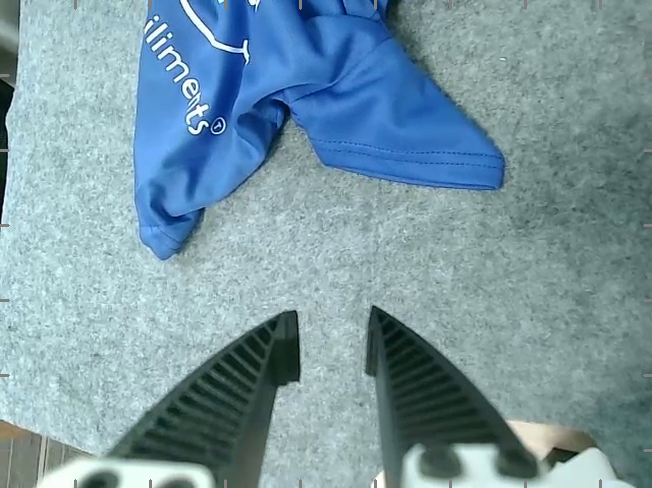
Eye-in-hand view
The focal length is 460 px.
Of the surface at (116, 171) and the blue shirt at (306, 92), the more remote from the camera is the surface at (116, 171).
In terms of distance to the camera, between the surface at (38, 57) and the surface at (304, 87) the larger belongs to the surface at (38, 57).
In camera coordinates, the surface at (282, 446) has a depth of 29.4 centimetres.
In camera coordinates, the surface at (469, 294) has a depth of 25.1 centimetres.
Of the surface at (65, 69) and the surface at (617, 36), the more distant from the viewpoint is the surface at (65, 69).
